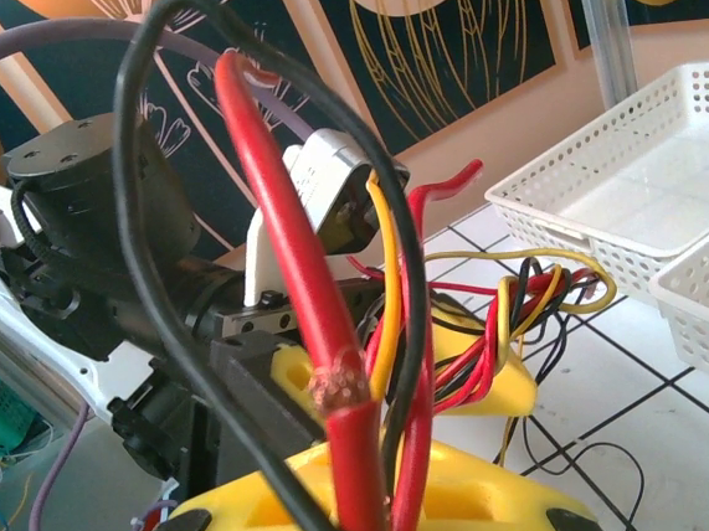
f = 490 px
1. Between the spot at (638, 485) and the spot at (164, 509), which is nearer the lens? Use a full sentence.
In this photo, of the spot at (164, 509) and the spot at (638, 485), the one closer to the camera is the spot at (638, 485).
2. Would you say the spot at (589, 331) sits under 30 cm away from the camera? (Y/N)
N
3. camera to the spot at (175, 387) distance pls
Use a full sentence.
The depth of the spot at (175, 387) is 42.3 cm.
